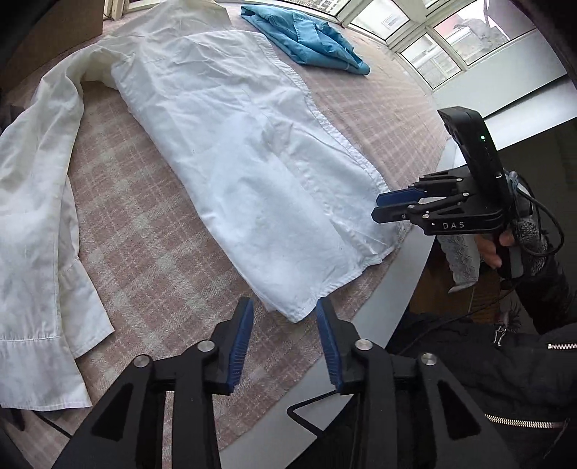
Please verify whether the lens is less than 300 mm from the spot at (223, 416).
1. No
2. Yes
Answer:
2
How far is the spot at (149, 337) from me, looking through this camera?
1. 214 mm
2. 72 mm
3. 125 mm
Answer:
3
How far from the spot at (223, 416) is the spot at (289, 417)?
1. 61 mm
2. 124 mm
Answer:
1
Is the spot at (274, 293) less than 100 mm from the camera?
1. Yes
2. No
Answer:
2
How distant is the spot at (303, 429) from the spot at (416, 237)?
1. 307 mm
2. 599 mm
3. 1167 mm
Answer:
1
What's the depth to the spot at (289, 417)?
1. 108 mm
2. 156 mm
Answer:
2
